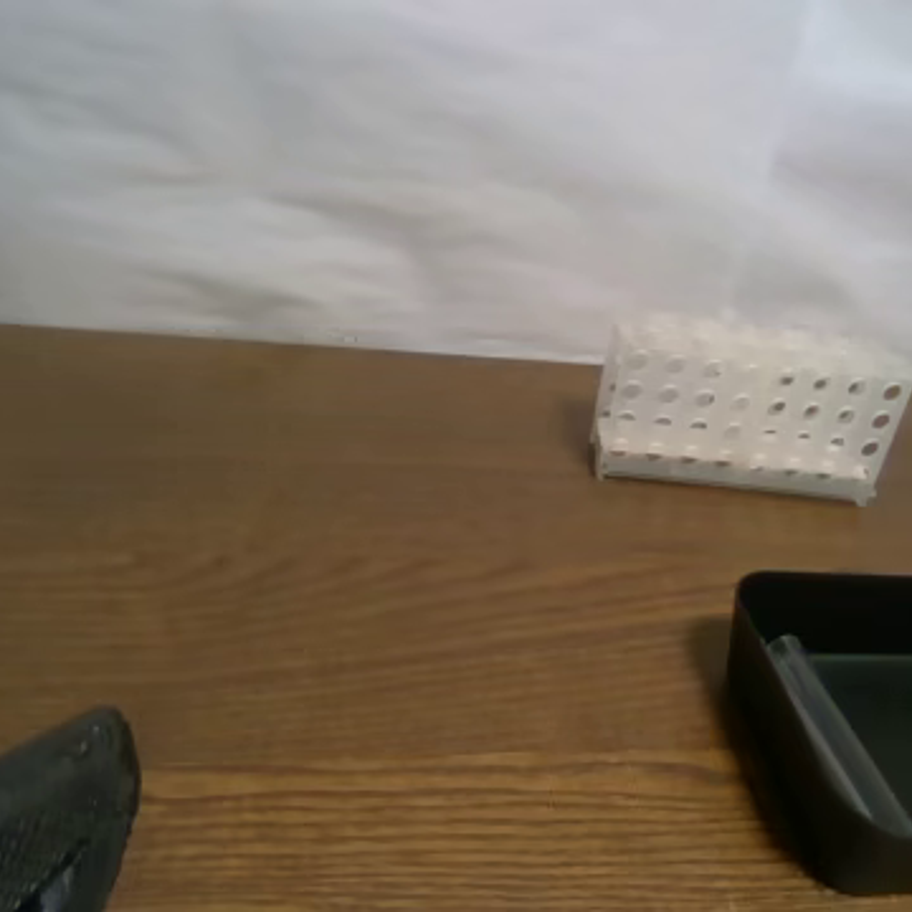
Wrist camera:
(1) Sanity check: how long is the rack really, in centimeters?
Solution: close to 18.5 centimetres
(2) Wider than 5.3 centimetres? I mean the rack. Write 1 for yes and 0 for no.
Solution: 1
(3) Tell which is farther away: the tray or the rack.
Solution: The rack, by depth.
